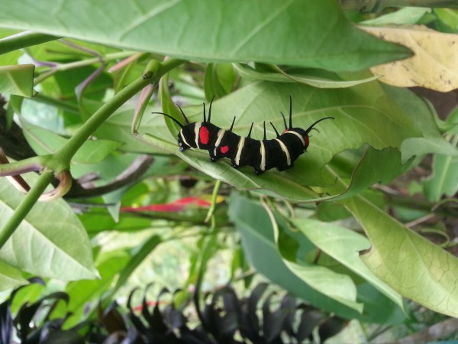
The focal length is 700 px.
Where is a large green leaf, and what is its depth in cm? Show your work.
Location: (309, 107)
Edge pixels: (151, 141), (437, 132)
Apparent size = √((437 - 151)² + (141 - 132)²) = 286 px
Physical size ≈ 7.7 cm
Depth = focal length × physical size / apparent size = 700 × 7.7 / 286 = 18.8 cm
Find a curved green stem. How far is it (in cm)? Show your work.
Location: (106, 112)
Edge pixels: (48, 166), (173, 59)
Apparent size = √((173 - 48)² + (166 - 59)²) = 165 px
Physical size ≈ 3.7 cm
Depth = focal length × physical size / apparent size = 700 × 3.7 / 165 = 15.7 cm
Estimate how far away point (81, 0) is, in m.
0.126
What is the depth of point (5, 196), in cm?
19.6
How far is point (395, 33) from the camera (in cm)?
18.4
